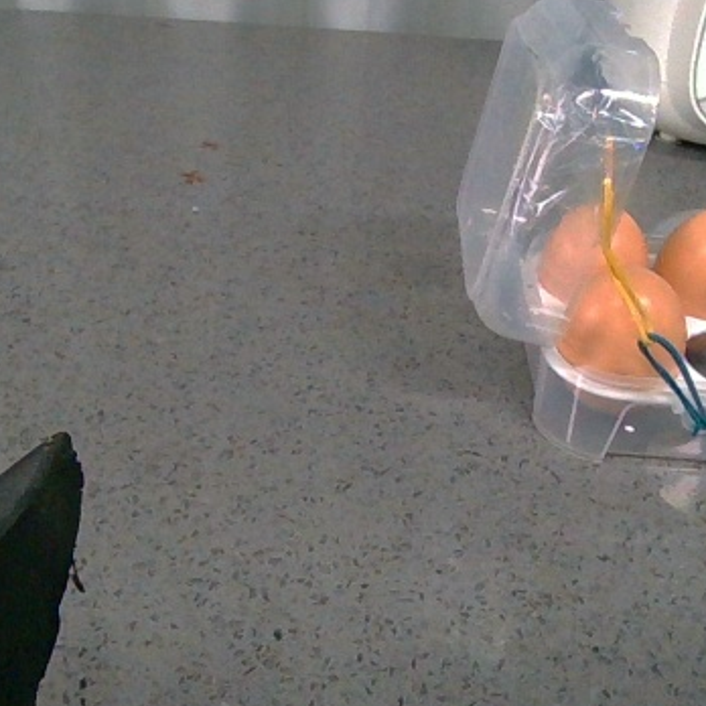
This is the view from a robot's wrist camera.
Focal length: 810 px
Prompt: How much space is there between your fingertips and the smooth brown egg near (x=571, y=256), in centimeters?
Response: 16.6 cm.

